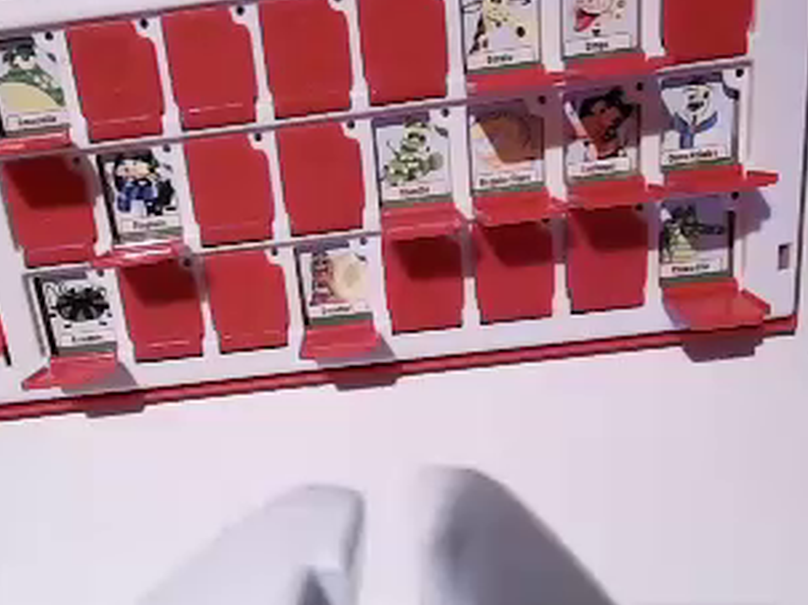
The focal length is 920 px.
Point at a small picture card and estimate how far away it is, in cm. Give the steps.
Location: (500, 3)
Endpoints: (462, 23), (539, 18)
Apparent size = sqrt((539 - 462)**2 + (23 - 18)**2) = 77 px
Physical size ~ 2.4 cm
Depth = focal length * physical size / apparent size = 920 * 2.4 / 77 = 28.7 cm
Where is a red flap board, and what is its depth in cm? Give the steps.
Location: (209, 43)
Endpoints: (171, 72), (253, 61)
Apparent size = sqrt((253 - 171)**2 + (72 - 61)**2) = 83 px
Physical size ~ 2.7 cm
Depth = focal length * physical size / apparent size = 920 * 2.7 / 83 = 29.9 cm
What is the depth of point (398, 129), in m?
0.310
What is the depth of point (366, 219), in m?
0.315
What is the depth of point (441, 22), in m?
0.292
